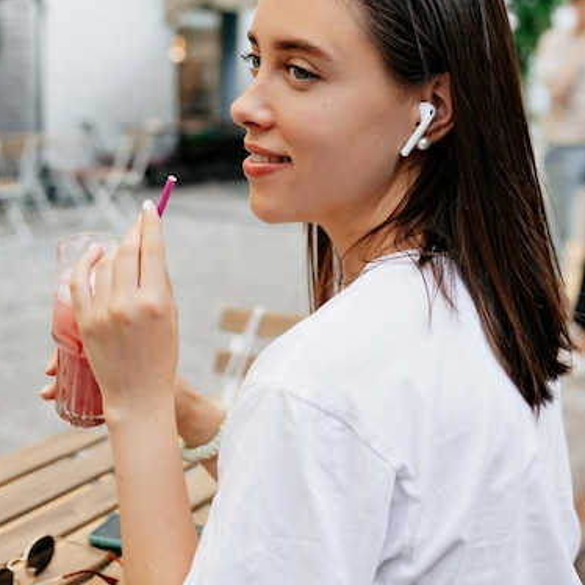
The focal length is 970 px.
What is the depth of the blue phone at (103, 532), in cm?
162.3
